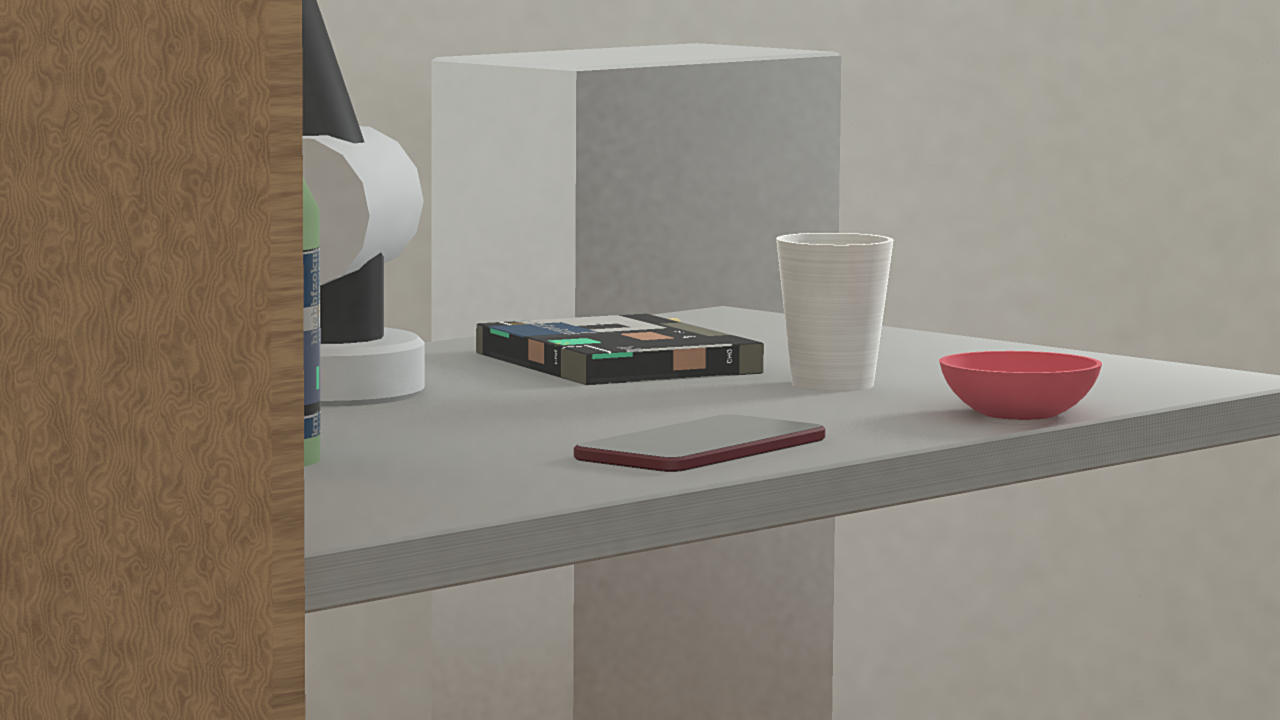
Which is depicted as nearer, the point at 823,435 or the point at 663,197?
the point at 823,435

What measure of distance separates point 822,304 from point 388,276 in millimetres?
2764

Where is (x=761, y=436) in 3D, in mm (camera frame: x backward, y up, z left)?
(-2239, -43, -68)

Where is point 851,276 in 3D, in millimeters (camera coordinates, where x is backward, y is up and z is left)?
(-2455, 51, -130)

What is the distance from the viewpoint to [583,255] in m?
4.149

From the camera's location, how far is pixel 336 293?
240.9cm

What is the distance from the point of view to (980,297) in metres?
5.061

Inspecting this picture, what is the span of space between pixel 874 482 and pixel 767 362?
1.267ft

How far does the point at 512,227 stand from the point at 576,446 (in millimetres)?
2010

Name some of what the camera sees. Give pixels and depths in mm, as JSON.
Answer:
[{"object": "box", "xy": [619, 349], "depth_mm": 2506}, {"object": "cup", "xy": [833, 307], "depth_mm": 2459}]

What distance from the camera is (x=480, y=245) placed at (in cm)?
424.0

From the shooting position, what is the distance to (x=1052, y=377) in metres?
2.334

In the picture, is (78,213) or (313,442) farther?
(313,442)

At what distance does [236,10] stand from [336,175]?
0.505 m

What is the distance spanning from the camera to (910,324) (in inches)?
200.01

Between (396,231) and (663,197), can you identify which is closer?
(396,231)

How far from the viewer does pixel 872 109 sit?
5.052 meters

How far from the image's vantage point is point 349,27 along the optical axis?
5152 mm
